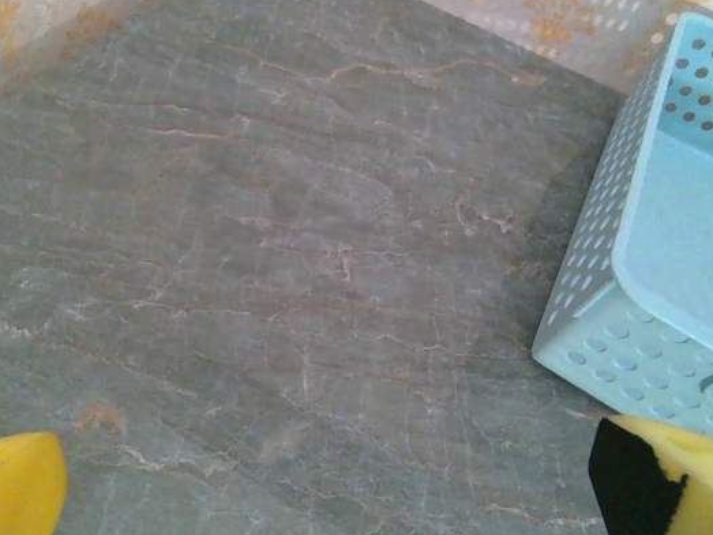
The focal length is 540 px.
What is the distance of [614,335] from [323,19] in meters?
0.320

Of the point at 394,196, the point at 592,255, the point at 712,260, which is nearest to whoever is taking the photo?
the point at 592,255

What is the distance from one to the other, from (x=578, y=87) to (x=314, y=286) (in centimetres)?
31.5

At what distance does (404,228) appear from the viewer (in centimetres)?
31.6

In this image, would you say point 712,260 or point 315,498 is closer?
point 315,498

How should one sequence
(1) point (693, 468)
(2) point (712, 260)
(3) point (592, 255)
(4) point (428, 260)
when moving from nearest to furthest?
1. (1) point (693, 468)
2. (3) point (592, 255)
3. (4) point (428, 260)
4. (2) point (712, 260)

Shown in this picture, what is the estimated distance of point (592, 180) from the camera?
37.2 cm

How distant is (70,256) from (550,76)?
39.2 cm

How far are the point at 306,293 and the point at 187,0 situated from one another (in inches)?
10.42

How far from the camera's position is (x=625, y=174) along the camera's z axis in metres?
0.289

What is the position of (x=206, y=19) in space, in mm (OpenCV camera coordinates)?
(-111, -184, 382)

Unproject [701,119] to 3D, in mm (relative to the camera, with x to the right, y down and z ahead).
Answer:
(260, -113, 417)

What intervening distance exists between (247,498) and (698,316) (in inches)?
10.94

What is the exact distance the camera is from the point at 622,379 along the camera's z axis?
0.839 ft

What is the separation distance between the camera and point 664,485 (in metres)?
0.080

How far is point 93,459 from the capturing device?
0.206 m

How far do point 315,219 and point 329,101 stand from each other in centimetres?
10.6

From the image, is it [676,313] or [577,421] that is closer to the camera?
[676,313]

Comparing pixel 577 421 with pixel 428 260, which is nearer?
pixel 577 421

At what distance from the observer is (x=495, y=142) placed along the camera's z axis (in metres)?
0.383

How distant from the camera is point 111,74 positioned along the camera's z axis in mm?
327

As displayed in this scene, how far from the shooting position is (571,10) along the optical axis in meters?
0.437

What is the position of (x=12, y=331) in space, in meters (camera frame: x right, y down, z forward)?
(-0.150, 0.028, 0.225)
